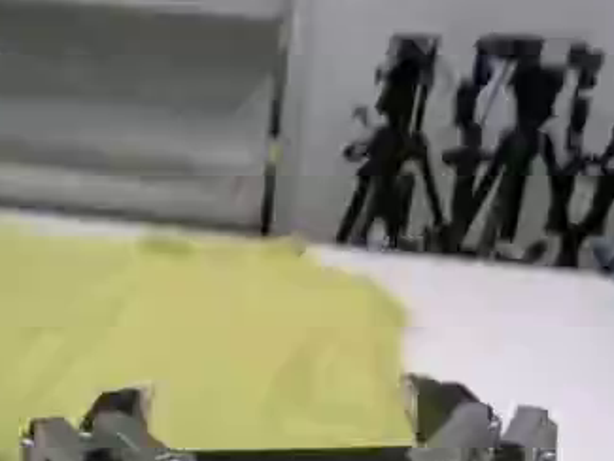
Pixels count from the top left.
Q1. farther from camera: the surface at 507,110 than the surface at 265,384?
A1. yes

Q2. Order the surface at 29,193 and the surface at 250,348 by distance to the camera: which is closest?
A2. the surface at 250,348

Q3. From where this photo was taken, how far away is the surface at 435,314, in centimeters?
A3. 55.1 centimeters

